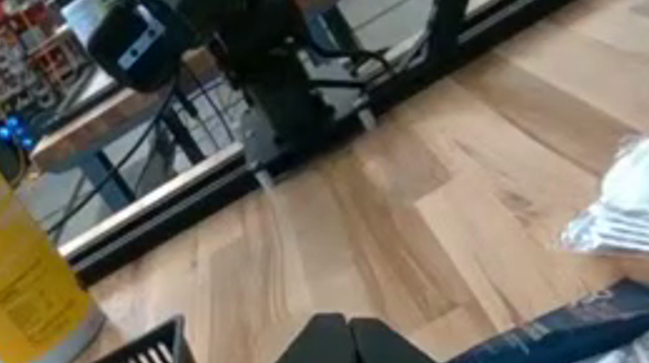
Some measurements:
Question: does the point at x=454, y=176 sit closer to the lens than the point at x=537, y=279 does
Answer: No.

Question: Would the point at x=442, y=173 be more than 300 mm from the camera in this shot?
Answer: Yes.

Question: Which of these two is further from the camera: the point at x=8, y=356, the point at x=522, y=251?
Answer: The point at x=8, y=356.

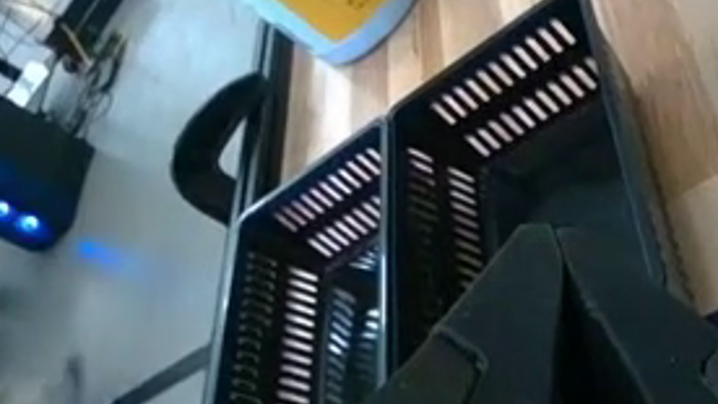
Question: does the point at x=448, y=32 sit closer to the lens than the point at x=32, y=233 does
Answer: Yes.

Question: Would the point at x=89, y=191 be more than 7000 mm from the camera in this shot?
Answer: No.

Question: Which of these two is further from the camera: the point at x=435, y=16, the point at x=45, y=337?
Answer: The point at x=45, y=337.

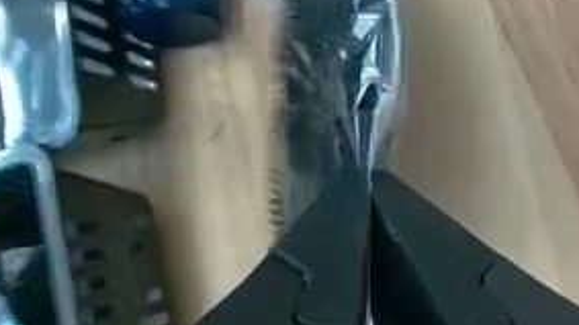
Question: Would the point at x=215, y=68 be more than 300 mm from the camera in this shot?
Answer: No.

Question: Which of these two is further from the camera: the point at x=549, y=25, the point at x=238, y=101?
Answer: The point at x=238, y=101.

